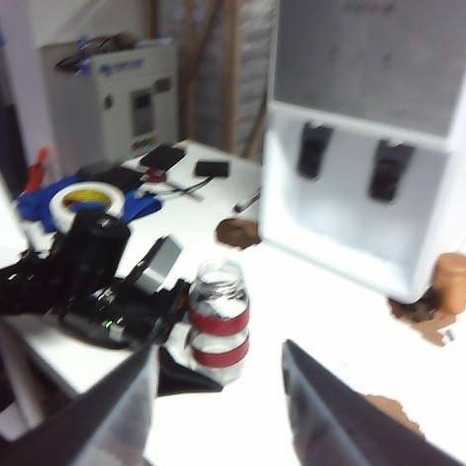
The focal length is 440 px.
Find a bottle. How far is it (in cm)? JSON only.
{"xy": [218, 340], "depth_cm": 43.6}
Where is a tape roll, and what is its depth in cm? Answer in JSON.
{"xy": [86, 191], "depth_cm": 77.7}
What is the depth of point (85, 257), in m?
0.46
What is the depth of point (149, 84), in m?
2.15
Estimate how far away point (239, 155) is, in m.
2.60
